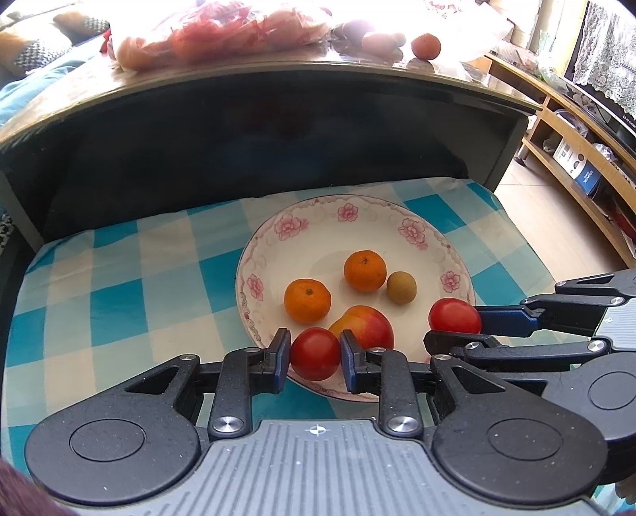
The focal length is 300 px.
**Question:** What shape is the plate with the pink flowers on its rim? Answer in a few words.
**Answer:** Round, like a circle.

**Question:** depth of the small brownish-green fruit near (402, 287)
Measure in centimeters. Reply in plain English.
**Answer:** Approximately 22.3 centimetres.

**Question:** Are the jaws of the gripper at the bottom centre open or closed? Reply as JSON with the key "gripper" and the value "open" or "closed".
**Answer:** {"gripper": "open"}

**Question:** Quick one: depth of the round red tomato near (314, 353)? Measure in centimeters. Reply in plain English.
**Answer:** Close to 13.6 centimetres.

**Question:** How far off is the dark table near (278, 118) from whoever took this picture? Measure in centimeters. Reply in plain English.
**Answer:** Roughly 23.4 centimetres from the viewpoint.

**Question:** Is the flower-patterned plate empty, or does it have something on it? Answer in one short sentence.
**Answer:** The plate has several pieces of produce on it.

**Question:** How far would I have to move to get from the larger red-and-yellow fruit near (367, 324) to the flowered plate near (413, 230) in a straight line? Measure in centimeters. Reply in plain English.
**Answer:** Straight line: 12.0 centimetres.

